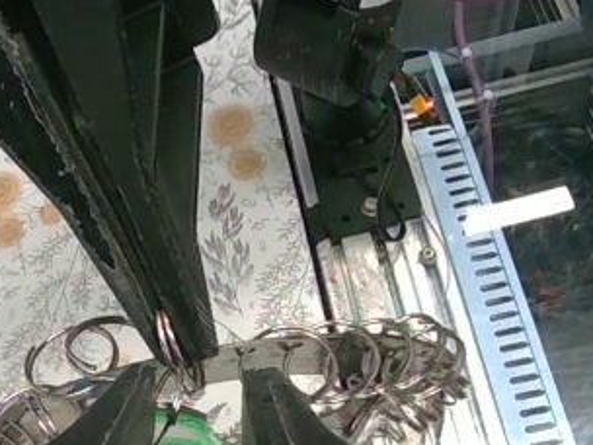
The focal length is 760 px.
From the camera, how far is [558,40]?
0.63 metres

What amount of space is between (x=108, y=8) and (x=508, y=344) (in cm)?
43.9

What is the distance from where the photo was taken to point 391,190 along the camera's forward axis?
0.57 meters

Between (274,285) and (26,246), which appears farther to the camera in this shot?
(26,246)

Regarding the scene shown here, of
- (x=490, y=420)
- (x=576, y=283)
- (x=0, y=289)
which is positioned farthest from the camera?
(x=0, y=289)

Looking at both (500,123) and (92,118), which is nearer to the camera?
(92,118)

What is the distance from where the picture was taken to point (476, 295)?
0.54 metres

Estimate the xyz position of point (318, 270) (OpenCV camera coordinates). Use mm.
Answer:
(15, 36, 568)

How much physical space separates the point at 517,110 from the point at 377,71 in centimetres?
16.1

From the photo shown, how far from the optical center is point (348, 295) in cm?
55.0

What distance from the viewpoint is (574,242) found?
0.55m

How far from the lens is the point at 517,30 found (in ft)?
2.09

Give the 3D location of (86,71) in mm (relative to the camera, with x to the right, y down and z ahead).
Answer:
(-38, -27, 136)

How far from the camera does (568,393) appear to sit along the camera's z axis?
500 mm

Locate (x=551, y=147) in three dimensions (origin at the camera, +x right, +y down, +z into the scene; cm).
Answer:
(18.5, -5.4, 58.4)

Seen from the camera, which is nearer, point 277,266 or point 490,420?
point 490,420

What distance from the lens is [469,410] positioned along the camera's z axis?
1.644ft

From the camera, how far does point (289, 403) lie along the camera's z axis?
0.12 m

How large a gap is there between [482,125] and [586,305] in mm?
157

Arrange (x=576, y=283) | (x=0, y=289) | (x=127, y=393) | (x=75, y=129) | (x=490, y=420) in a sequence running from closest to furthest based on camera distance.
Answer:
(x=127, y=393)
(x=75, y=129)
(x=490, y=420)
(x=576, y=283)
(x=0, y=289)

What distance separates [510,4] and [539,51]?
52 mm

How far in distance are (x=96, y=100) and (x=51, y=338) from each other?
1.455 ft

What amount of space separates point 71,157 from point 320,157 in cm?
45.7
